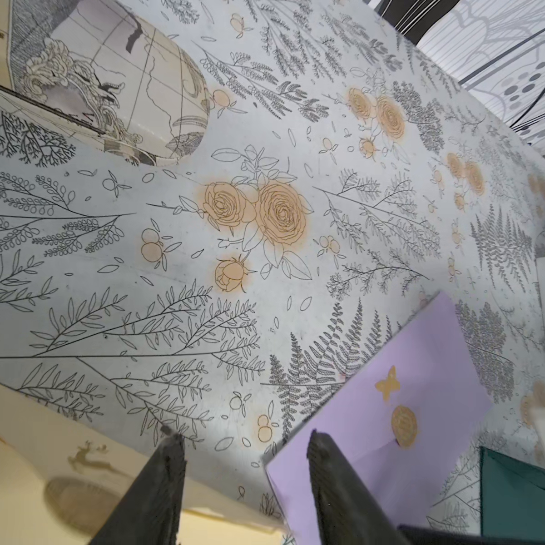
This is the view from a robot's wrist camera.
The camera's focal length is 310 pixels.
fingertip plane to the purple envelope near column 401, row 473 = 0.068 m
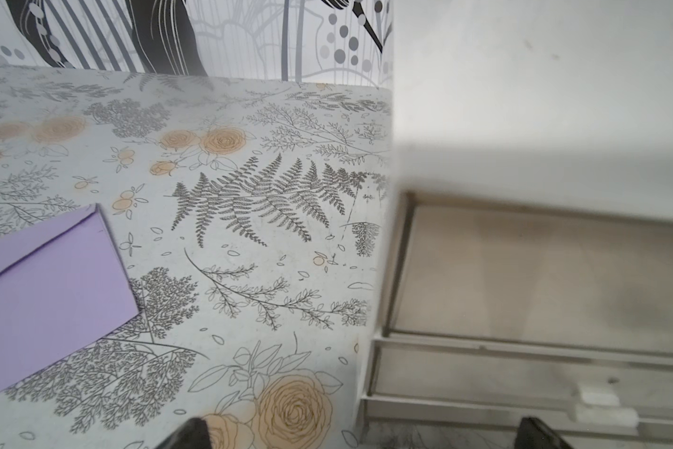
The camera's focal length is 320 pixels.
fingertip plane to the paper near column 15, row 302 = 0.091 m
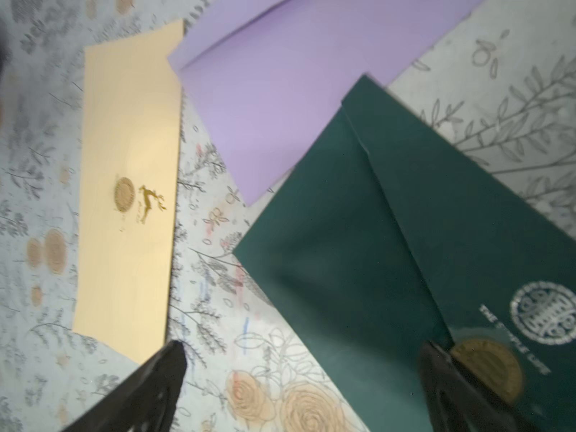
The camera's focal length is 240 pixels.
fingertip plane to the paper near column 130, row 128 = 0.122 m
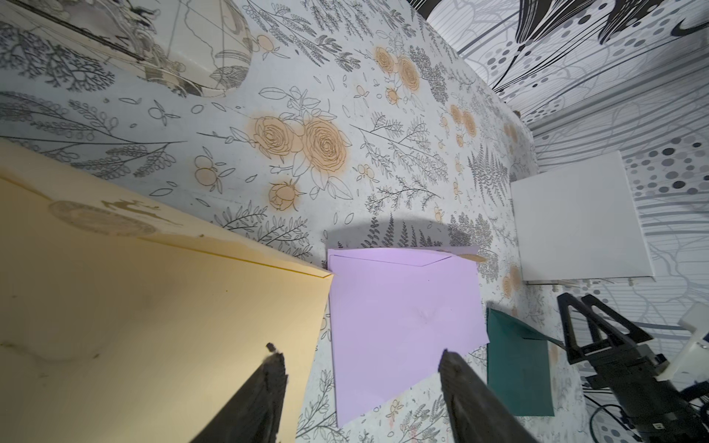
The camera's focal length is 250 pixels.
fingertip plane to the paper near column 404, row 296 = 0.111 m
